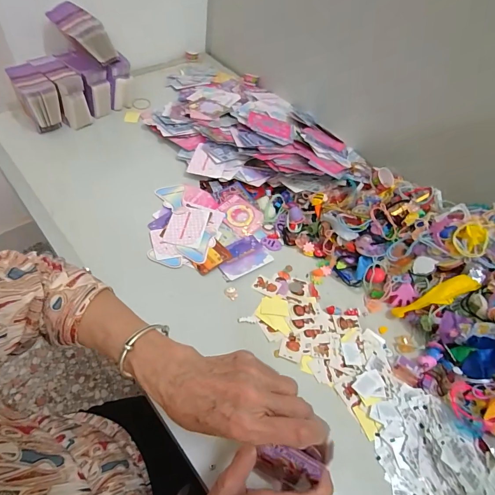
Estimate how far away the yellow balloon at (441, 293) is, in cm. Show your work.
Opposite edges: (397, 318), (472, 277)
True size ≈ 12.3 cm
Size in pixels = sqrt((472 - 397)^2 + (318 - 277)^2) = 85 px
Focal length ≈ 330 px
Depth = focal length * true size / size in pixels = 330 * 12.3 / 85 = 47.8 cm
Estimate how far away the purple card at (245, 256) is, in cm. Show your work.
Opposite edges: (219, 269), (264, 246)
True size ≈ 8.4 cm
Size in pixels = sqrt((264 - 219)^2 + (269 - 246)^2) = 51 px
Depth = focal length * true size / size in pixels = 330 * 8.4 / 51 = 54.4 cm
